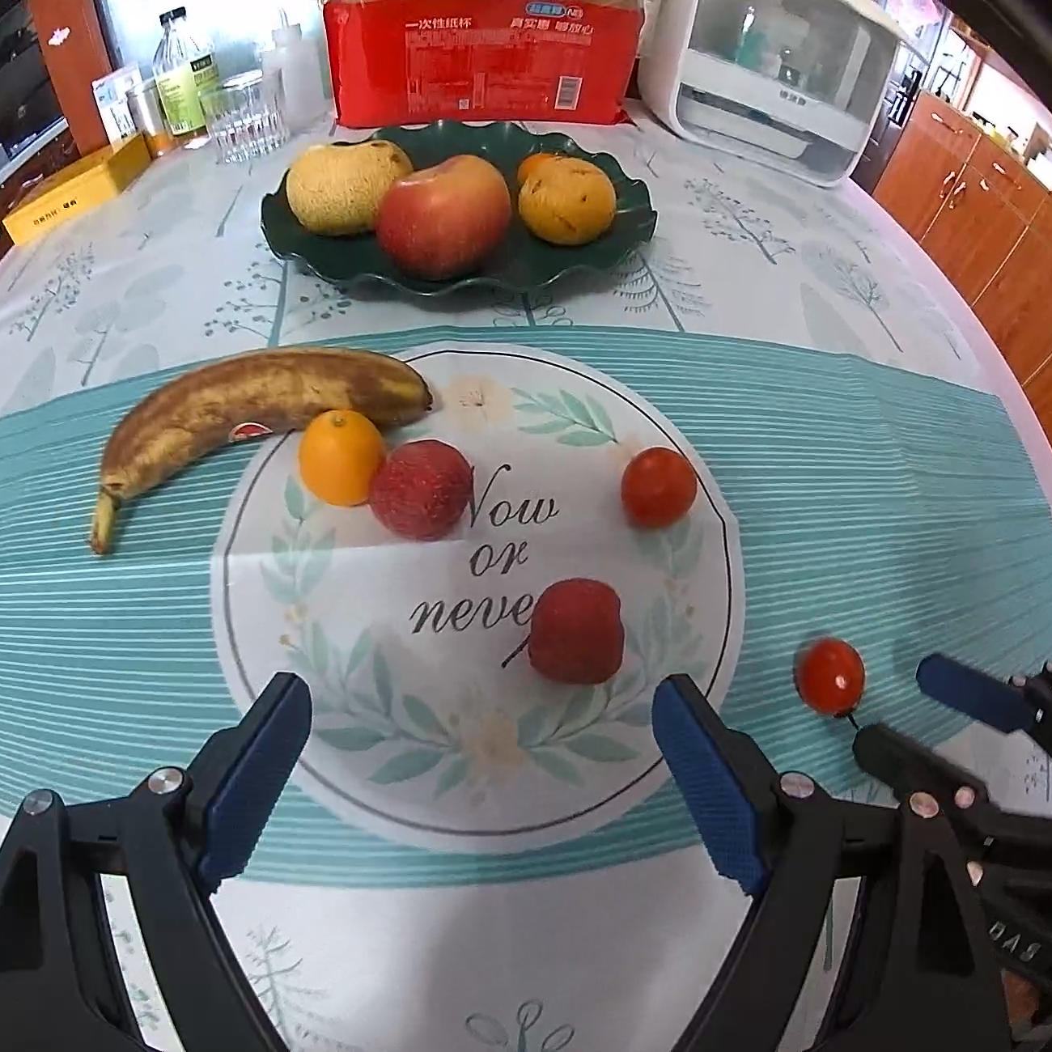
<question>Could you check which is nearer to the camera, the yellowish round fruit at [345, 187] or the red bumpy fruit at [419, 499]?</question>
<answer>red bumpy fruit</answer>
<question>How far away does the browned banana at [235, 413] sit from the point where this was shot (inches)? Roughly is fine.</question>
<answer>7</answer>
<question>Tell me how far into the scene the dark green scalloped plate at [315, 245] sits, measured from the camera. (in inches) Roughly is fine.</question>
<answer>9</answer>
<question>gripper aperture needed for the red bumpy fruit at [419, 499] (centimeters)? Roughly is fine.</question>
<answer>3</answer>
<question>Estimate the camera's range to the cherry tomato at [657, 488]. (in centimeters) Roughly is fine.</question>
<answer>16</answer>
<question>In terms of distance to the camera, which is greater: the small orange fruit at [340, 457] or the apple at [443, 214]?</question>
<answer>apple</answer>
